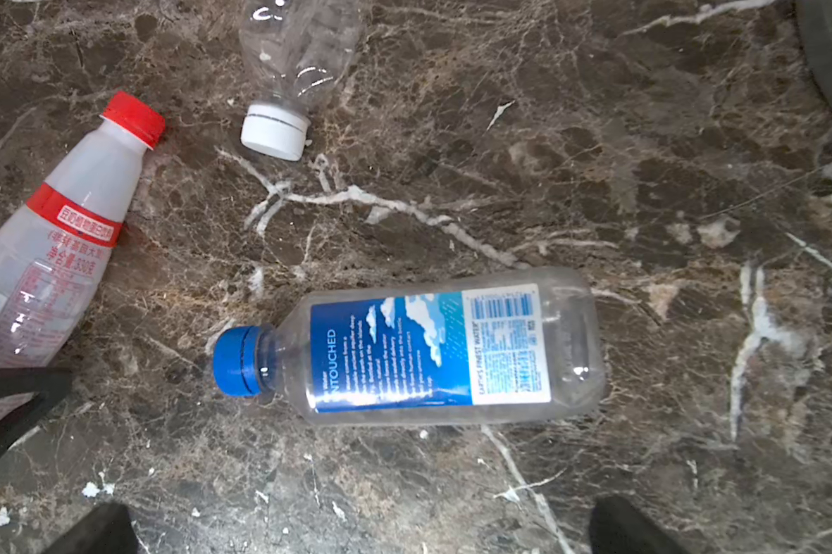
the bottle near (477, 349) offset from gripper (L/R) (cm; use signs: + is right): 5
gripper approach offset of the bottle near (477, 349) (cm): 8
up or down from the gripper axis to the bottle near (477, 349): down
